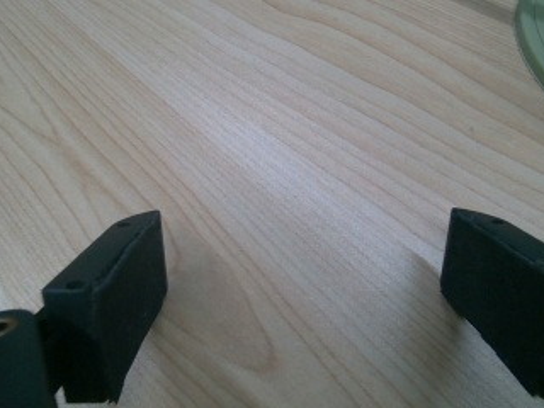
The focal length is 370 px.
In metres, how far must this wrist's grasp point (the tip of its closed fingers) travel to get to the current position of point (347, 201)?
0.017

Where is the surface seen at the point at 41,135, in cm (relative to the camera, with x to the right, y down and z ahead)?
(-8.1, -2.4, 13.0)

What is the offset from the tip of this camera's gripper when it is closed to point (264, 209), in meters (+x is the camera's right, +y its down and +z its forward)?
(-0.011, -0.005, 0.002)

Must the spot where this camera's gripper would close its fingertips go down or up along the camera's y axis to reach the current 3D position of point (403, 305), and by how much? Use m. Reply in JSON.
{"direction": "down", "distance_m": 0.021}

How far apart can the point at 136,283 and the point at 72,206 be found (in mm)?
58

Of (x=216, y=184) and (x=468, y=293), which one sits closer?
(x=468, y=293)

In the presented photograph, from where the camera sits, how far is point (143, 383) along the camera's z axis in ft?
0.302

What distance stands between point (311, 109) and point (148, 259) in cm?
8.3

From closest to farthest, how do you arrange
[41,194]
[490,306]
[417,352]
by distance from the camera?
[490,306], [417,352], [41,194]

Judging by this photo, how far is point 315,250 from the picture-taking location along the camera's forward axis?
10.8 cm

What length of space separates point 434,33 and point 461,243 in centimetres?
11.3

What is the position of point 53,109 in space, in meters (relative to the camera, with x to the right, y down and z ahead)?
(-0.081, -0.035, 0.135)

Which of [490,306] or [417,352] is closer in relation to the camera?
[490,306]

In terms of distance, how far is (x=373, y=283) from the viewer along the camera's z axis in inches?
4.05

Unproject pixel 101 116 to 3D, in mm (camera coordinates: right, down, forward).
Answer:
(-62, -32, 134)

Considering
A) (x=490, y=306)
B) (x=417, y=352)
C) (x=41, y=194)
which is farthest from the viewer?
(x=41, y=194)

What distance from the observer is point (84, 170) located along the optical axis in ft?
0.401

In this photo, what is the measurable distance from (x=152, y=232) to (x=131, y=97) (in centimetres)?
7.8

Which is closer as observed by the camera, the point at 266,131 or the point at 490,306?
the point at 490,306

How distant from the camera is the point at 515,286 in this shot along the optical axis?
0.217 ft

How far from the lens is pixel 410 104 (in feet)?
0.443

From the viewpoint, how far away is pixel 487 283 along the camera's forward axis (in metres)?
0.074

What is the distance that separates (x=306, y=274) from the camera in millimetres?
104

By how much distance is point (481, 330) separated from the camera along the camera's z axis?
0.248 feet

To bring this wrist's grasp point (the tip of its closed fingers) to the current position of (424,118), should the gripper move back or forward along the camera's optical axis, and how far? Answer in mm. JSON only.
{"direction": "forward", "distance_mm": 20}

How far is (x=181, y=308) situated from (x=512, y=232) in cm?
8.1
